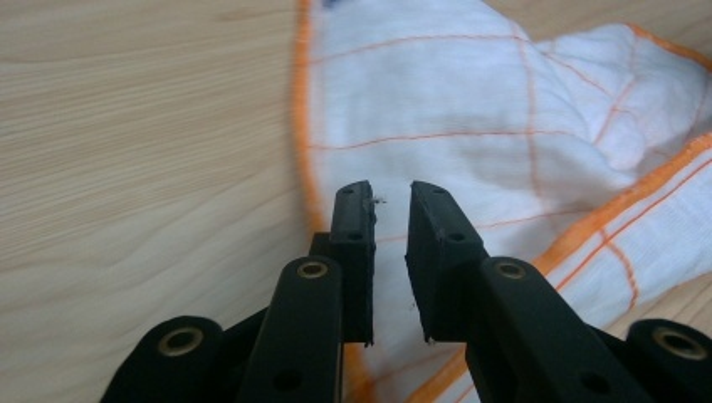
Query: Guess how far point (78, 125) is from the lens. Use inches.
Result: 5.8
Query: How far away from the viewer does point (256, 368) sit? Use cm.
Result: 5.0
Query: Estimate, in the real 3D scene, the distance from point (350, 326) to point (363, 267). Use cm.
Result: 1.3
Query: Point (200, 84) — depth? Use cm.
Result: 16.4
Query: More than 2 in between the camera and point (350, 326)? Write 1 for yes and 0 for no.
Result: 1
